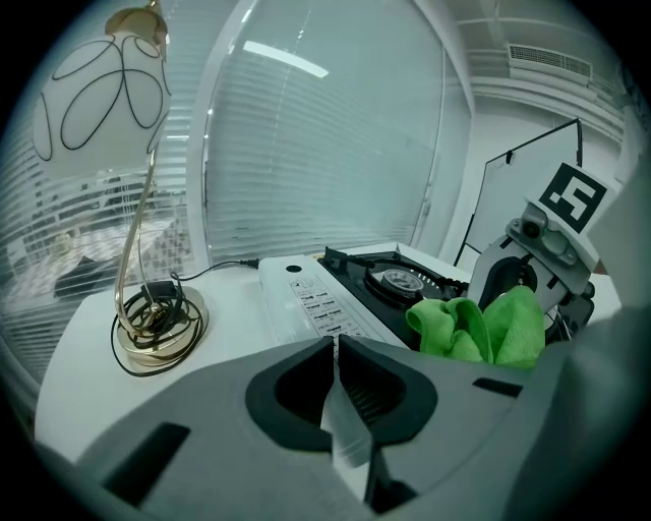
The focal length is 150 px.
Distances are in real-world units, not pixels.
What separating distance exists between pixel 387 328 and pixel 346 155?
1.629 feet

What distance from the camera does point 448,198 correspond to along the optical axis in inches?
42.46

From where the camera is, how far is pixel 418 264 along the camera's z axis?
0.980 feet

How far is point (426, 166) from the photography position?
2.333ft

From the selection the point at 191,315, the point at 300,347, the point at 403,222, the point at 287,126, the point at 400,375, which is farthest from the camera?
the point at 403,222

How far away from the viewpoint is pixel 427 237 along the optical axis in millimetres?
1070

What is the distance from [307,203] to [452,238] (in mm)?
1500

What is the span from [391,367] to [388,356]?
0.013m

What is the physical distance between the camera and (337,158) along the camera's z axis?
42.0 cm

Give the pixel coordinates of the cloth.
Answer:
(478, 327)

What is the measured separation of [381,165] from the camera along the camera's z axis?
0.530 metres

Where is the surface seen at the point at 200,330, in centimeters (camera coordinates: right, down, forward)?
(-17.8, 9.7, 16.5)

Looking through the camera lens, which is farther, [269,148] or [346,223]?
[346,223]

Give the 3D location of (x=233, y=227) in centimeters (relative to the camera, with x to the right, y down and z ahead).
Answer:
(-24.0, -8.2, 34.2)

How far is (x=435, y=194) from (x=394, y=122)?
651mm

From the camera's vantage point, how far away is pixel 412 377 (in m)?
0.049

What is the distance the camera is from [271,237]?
1.353ft

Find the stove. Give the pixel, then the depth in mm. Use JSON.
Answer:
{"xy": [315, 296], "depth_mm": 167}

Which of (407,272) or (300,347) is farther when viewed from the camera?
(407,272)
